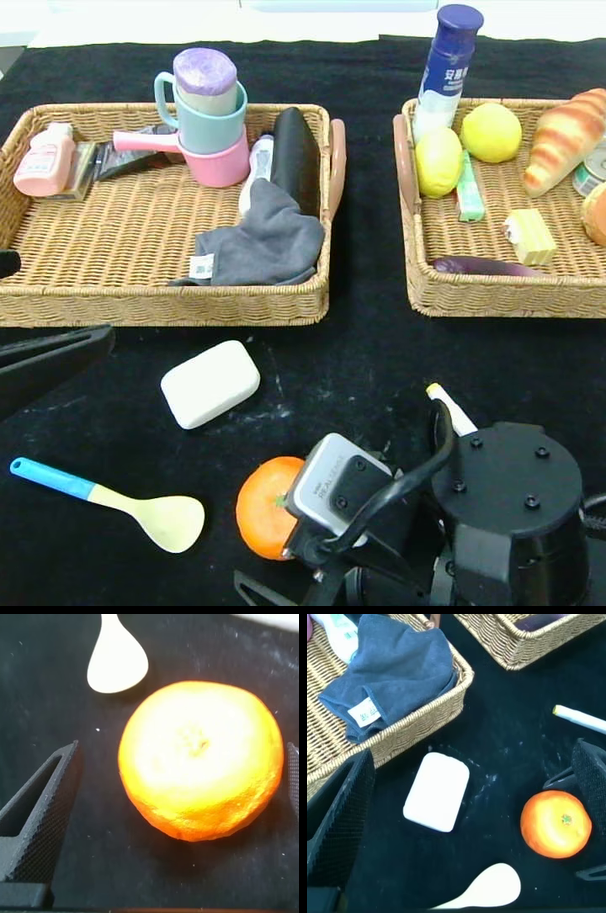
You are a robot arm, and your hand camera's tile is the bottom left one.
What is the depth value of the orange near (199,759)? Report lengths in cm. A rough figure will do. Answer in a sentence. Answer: From the viewpoint of this photo, the orange near (199,759) is 10cm away.
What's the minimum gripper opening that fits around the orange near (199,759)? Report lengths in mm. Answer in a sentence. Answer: The true width of the orange near (199,759) is 69mm.
